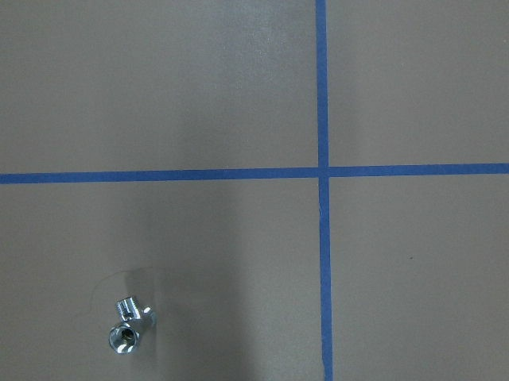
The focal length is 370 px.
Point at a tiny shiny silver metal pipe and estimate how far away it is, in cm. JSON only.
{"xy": [138, 319], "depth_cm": 32.4}
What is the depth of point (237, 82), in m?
0.36
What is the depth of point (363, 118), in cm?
35.6
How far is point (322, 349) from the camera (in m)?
0.35
